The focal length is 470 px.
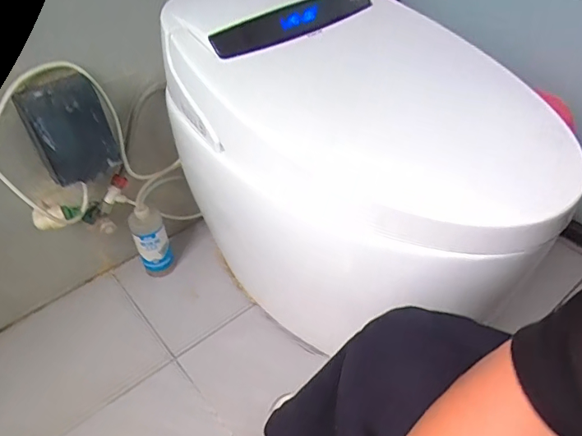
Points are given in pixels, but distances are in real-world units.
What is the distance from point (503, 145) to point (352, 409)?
489mm

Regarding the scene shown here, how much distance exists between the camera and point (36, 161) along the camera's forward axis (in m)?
0.82

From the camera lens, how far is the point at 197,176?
81.1 cm

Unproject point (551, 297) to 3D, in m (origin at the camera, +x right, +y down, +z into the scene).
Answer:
(0.582, 0.178, 1.042)

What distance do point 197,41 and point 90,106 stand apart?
8.24 inches

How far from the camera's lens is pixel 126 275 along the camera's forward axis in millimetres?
991

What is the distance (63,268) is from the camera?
3.118ft

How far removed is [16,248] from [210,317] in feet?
1.26

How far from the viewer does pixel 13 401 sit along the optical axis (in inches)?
32.65

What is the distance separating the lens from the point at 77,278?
97.1cm

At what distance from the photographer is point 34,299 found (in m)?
0.95

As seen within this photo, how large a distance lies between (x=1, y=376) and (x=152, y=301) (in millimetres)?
292

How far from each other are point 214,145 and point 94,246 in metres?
0.45

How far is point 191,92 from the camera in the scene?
660 mm

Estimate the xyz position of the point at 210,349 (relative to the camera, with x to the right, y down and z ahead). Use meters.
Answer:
(-0.149, 0.243, 0.869)

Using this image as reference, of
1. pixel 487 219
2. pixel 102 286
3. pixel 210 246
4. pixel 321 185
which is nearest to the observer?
pixel 321 185

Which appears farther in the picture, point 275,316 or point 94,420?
point 275,316

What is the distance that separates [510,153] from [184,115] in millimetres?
494

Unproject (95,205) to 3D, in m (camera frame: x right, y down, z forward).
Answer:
(-0.368, -0.023, 0.896)

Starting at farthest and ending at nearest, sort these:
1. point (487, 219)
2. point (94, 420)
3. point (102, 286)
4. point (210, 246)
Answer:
1. point (210, 246)
2. point (102, 286)
3. point (487, 219)
4. point (94, 420)

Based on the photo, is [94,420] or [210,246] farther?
[210,246]

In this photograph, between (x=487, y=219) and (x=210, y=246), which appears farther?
(x=210, y=246)

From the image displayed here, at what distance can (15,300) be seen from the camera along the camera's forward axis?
0.93 metres
